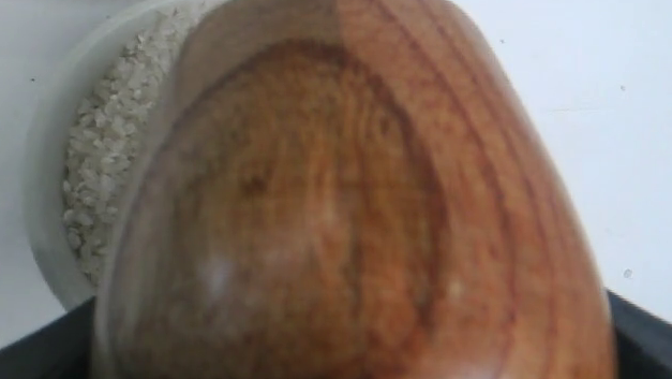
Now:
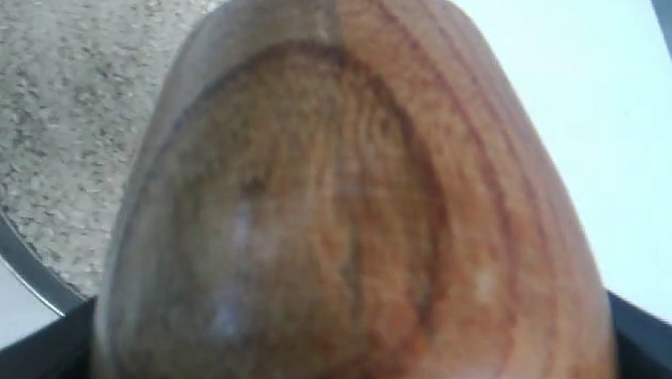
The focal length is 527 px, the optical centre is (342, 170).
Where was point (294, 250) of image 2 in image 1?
moved
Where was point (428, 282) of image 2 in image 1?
moved
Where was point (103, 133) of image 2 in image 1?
out of view
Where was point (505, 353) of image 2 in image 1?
moved
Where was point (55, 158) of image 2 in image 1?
out of view
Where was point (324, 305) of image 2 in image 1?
moved
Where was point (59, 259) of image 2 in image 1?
out of view
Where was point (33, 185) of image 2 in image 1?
out of view
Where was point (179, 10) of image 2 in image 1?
out of view
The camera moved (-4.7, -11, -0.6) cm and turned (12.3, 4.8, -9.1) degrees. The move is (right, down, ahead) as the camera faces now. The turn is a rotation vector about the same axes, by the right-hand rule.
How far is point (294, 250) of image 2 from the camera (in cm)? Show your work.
Same point in image 1: it moved, so can't triangulate
Depth ≈ 6.3 cm
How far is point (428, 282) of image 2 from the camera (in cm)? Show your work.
Same point in image 1: it moved, so can't triangulate
Depth ≈ 6.3 cm
